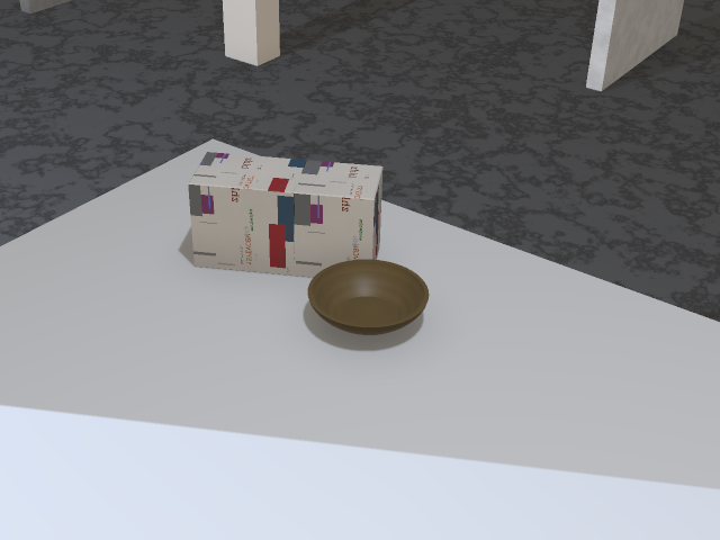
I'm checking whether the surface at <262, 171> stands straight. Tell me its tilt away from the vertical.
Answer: about 90°
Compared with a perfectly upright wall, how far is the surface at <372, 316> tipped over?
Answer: about 90°
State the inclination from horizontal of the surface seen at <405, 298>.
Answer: about 39°
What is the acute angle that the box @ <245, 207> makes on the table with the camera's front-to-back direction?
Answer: about 83°
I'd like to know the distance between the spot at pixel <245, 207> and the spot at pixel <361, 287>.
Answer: about 4.2 inches
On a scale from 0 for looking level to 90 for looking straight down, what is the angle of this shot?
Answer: about 33°
